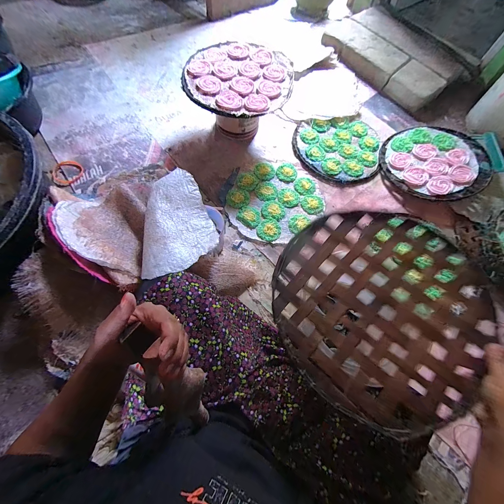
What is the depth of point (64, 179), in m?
0.77
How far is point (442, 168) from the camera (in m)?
0.83
